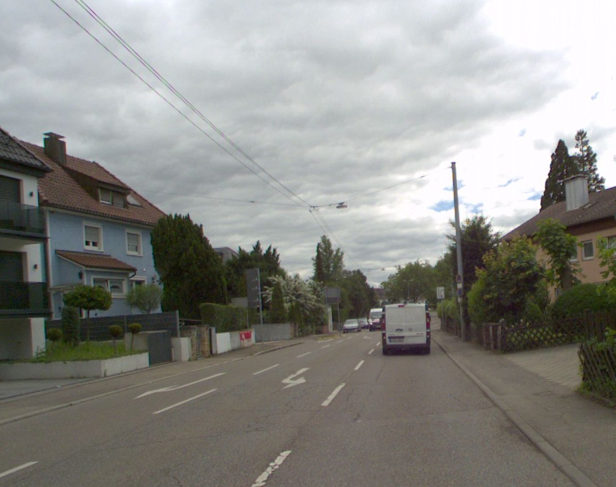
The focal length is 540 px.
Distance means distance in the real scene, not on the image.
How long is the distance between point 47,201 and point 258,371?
17535 millimetres

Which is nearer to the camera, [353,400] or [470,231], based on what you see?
[353,400]

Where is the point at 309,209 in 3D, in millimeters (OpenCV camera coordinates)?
(290, -1589, 27546)

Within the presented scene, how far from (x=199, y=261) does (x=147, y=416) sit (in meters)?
20.9

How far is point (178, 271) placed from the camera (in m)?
30.6

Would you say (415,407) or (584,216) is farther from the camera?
(584,216)

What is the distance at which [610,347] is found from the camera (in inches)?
284

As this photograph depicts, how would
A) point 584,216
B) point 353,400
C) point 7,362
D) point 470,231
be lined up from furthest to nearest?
point 584,216
point 470,231
point 7,362
point 353,400

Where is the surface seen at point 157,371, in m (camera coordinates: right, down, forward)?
(-4.93, 4.32, 19.11)

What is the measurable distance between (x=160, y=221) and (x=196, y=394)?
2086 cm

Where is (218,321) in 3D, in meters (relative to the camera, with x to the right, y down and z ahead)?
(-4.10, 3.79, 26.95)

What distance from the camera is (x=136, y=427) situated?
840 centimetres

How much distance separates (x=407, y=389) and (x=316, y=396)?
5.97ft

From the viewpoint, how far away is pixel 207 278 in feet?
99.1

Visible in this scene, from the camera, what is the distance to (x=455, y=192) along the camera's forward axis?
84.4 feet

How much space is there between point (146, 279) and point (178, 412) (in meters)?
26.1

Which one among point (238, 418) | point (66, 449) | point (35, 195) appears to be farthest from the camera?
point (35, 195)

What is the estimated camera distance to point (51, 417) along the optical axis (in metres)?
10.7

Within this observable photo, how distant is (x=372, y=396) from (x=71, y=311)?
1702 cm

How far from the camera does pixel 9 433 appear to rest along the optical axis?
30.3 ft

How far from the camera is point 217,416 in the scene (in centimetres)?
866

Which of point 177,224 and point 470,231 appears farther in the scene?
point 177,224

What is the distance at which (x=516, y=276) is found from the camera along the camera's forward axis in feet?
64.3
